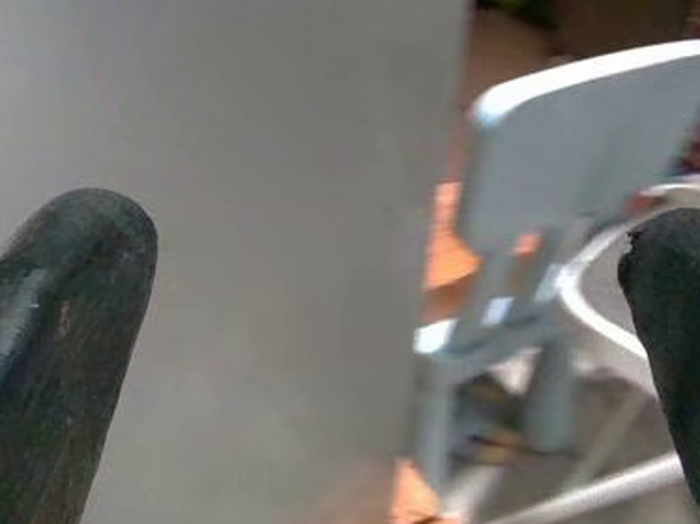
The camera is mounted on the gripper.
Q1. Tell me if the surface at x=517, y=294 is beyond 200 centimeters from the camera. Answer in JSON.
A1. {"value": false}

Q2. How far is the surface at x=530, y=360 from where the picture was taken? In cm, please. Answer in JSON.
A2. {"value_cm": 98.6}

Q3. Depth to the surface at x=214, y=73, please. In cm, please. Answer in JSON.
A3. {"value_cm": 35.5}

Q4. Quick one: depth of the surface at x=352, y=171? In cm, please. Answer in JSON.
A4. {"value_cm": 45.4}

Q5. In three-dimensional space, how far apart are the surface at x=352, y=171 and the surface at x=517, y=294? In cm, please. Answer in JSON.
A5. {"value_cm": 42.7}

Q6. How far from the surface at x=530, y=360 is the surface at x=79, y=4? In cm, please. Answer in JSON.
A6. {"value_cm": 80.3}

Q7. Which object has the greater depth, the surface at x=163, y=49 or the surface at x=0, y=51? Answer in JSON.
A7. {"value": "surface at x=163, y=49"}

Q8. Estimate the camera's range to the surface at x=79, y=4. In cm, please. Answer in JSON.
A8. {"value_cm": 29.5}

